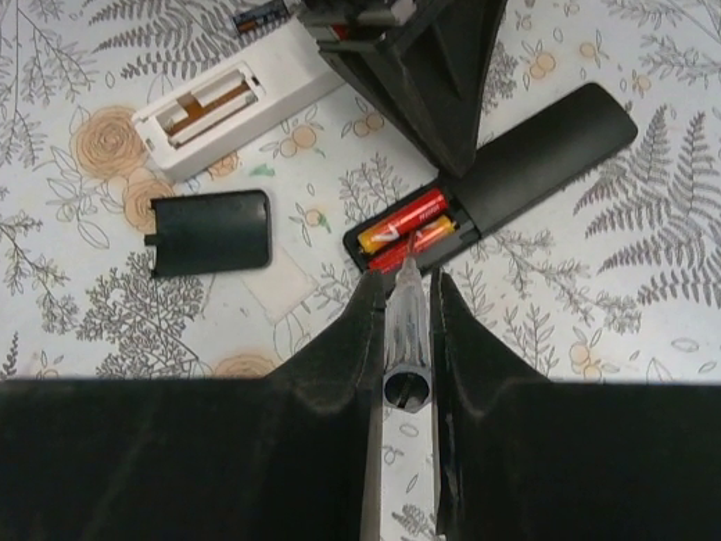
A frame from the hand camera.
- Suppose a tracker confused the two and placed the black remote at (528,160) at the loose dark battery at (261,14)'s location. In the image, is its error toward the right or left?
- Left
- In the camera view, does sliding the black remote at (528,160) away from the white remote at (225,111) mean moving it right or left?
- Right
